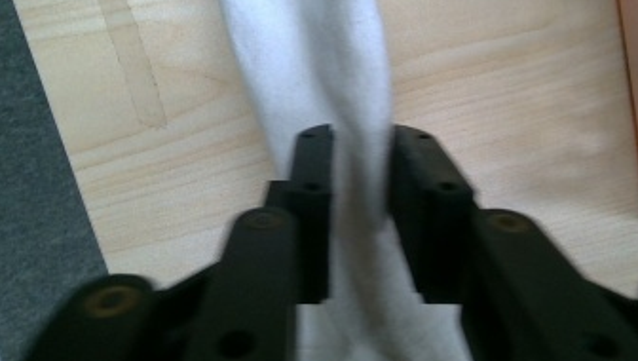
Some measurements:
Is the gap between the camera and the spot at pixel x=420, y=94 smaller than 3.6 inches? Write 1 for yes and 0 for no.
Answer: 0
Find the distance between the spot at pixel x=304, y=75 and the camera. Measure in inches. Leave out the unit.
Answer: 4.4
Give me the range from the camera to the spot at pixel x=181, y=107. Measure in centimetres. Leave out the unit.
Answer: 14.2
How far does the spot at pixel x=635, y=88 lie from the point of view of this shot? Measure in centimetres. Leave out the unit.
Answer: 13.7
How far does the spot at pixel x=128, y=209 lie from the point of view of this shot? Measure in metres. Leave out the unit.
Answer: 0.149
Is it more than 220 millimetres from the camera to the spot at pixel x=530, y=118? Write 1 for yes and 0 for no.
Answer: 0
